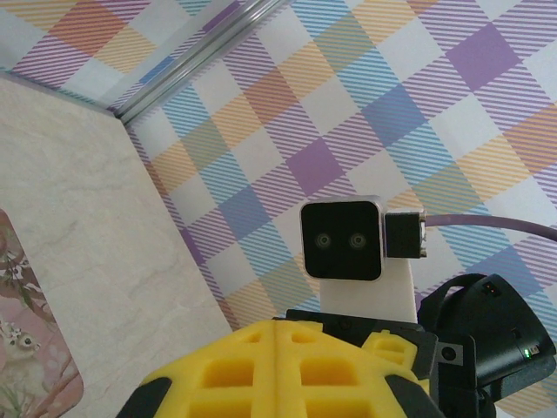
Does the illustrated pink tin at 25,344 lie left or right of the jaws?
Left.
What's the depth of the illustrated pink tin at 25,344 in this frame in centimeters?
24.4 cm.
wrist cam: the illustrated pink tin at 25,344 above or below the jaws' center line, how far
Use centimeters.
Down: 12.2 cm.
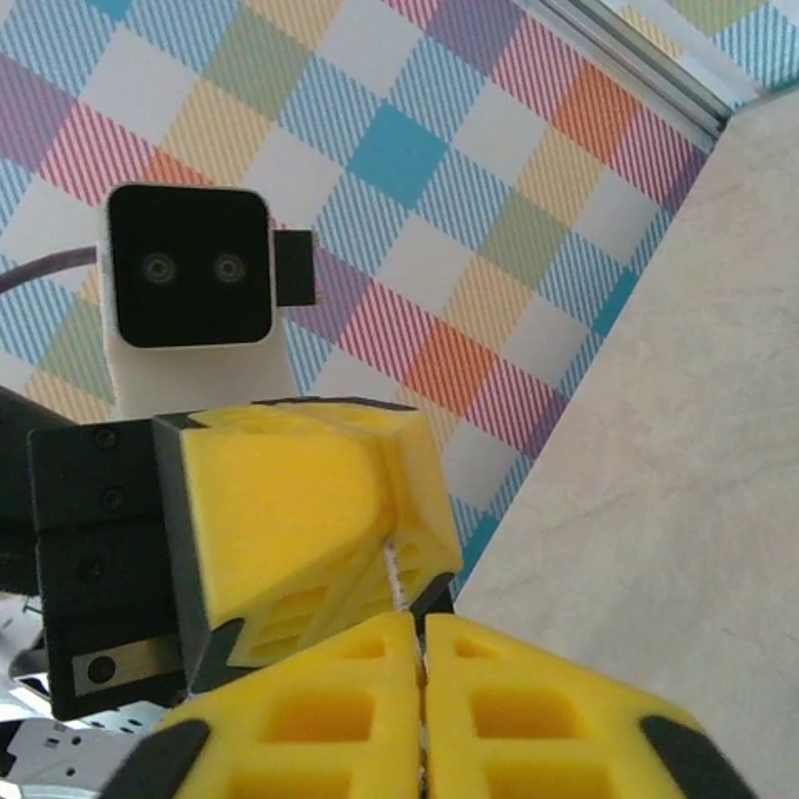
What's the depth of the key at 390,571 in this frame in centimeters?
10.8 cm.
